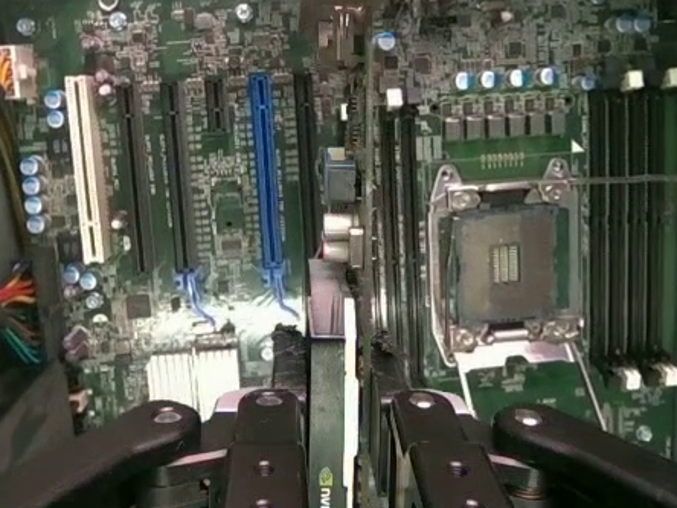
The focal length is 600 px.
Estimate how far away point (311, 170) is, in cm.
28.6
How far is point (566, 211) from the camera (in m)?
0.30
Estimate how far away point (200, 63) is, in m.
0.28
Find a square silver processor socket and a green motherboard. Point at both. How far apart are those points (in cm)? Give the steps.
Square silver processor socket: at (502, 260), depth ≈ 30.0 cm
Green motherboard: at (514, 138), depth ≈ 29.4 cm
Offset in the image plane ≈ 6.1 cm
Depth offset = 30.0 - 29.4 = 0.6 cm
Total distance = sqrt(offset in the image plane^2 + depth offset^2) = sqrt(6.1^2 + 0.6^2) = 6.1 cm
